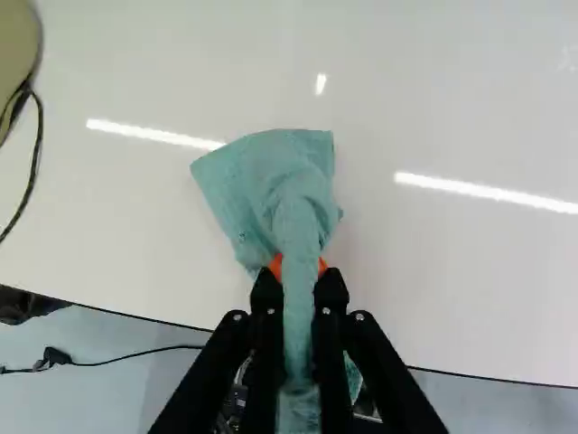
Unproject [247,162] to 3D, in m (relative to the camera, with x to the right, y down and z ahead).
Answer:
(-0.041, -0.054, 0.182)

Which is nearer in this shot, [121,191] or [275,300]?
[275,300]

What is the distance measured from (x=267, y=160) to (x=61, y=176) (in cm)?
23.5

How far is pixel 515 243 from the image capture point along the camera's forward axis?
0.20m

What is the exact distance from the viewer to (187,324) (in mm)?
200

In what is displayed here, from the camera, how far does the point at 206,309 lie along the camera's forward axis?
7.88 inches

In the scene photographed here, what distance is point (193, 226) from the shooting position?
0.697 ft

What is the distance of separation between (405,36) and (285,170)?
0.745ft

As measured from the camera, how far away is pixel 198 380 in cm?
9.2

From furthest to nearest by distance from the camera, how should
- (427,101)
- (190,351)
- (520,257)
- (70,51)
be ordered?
(190,351) → (70,51) → (427,101) → (520,257)

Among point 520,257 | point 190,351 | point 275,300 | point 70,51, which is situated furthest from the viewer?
point 190,351

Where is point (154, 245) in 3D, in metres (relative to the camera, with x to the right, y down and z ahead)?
(-0.139, 0.019, 0.211)

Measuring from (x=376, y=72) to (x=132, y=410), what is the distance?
1.43 m

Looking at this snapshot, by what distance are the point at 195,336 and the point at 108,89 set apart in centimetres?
96.9

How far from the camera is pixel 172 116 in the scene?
0.761 ft

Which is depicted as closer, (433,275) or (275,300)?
(275,300)

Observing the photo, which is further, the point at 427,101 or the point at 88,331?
the point at 88,331

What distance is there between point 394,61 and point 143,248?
33.0cm

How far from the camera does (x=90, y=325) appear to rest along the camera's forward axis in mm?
963

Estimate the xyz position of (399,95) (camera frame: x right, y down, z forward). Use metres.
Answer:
(0.111, -0.140, 0.227)

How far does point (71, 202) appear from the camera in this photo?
0.727 feet

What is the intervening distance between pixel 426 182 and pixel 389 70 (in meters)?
0.13

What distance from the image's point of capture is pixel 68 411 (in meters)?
0.91
